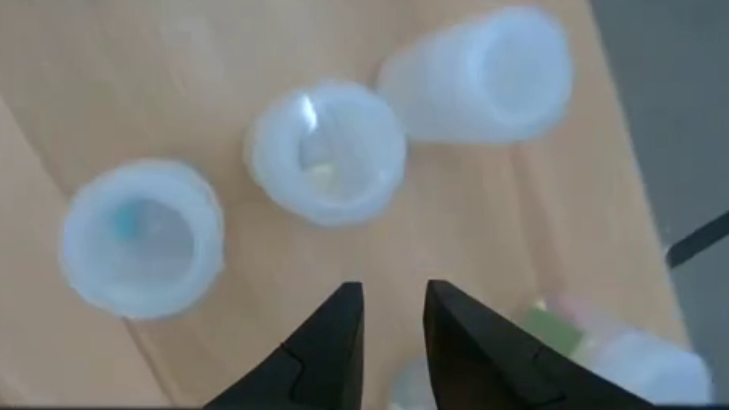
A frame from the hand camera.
distance camera the surface at (459, 161)
A) 18.4 centimetres
B) 8.7 centimetres
C) 4.1 centimetres
A
How far is the surface at (473, 192) from me, looking through this camera?
A) 30.8 centimetres
B) 18.7 centimetres
C) 6.9 centimetres
D) 11.4 centimetres
B
How far does the surface at (560, 145) lie from the point of view of this shot?
A) 19.6 centimetres
B) 9.2 centimetres
C) 42.1 centimetres
D) 90.2 centimetres
A
Can you tell how far the surface at (536, 233) is from the camera?
A) 19.7 centimetres
B) 41.0 centimetres
A
Does the surface at (47, 13) sit beyond the 7 centimetres mark from the camera?
A) No
B) Yes
B
